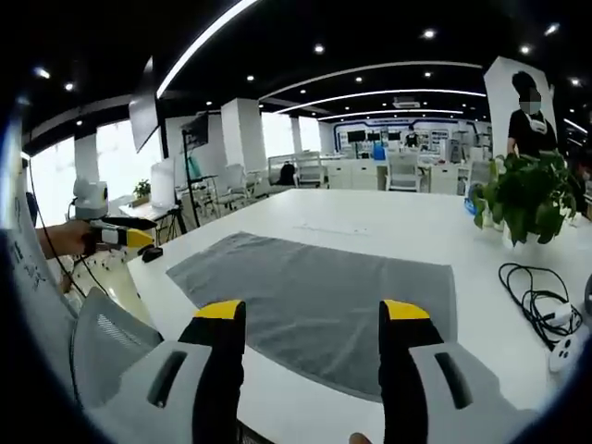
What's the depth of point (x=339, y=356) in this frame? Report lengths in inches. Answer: approximately 8.9 in
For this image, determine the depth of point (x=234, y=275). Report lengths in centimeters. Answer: approximately 45.4 cm
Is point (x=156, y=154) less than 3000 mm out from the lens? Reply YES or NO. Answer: NO
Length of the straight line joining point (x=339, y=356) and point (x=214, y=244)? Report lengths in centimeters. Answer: approximately 57.0 cm
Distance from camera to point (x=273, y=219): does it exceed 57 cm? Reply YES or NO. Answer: YES
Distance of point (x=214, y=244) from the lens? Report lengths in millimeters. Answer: approximately 641 mm
